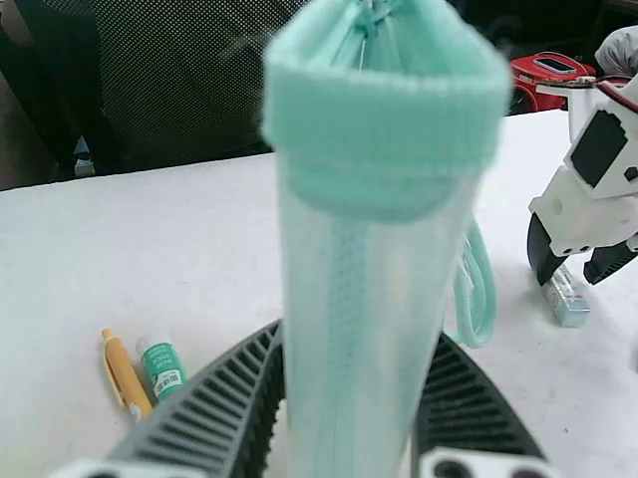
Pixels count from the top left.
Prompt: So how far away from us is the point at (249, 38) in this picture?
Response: I'd estimate 0.568 meters.

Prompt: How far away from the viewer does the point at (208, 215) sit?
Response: I'd estimate 0.402 meters.

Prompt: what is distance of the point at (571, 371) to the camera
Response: It's 0.258 meters away.

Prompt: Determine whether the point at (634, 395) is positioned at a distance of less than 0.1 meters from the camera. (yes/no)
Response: No

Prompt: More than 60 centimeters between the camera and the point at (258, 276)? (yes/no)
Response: No

